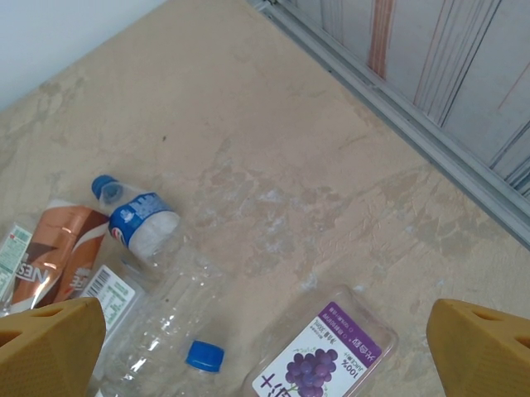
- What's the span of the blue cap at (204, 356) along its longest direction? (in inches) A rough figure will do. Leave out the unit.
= 1
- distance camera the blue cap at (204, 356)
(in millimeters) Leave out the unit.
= 274
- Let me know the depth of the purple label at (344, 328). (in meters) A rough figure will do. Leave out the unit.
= 0.26
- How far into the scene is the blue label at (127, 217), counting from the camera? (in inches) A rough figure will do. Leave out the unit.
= 13
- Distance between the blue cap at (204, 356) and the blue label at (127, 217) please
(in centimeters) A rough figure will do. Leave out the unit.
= 16
